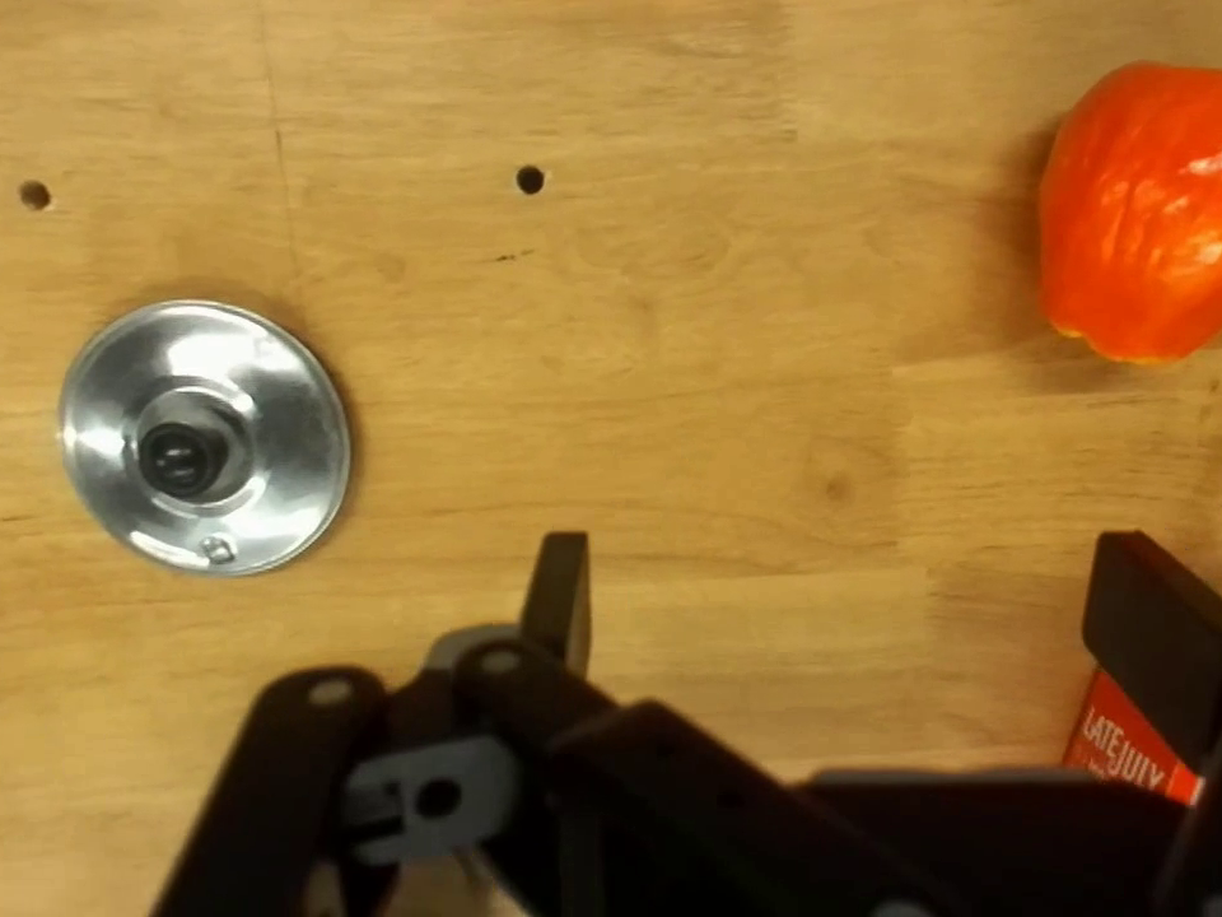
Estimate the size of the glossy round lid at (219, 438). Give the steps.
True span ~ 9.0 cm
Edge pixels: (60, 438), (349, 438)
Span in the image = 349 - 60 = 289 px
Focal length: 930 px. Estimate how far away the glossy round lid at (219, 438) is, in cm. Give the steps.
Depth = focal length * true span / span in the image = 930 * 9.0 / 289 = 29.0 cm
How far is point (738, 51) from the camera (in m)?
0.298
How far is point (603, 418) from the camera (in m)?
0.324
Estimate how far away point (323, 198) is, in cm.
30.2
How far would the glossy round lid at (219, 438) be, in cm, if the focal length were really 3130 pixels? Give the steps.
Depth = focal length * true span / span in the image = 3130 * 9.0 / 289 = 97.5 cm
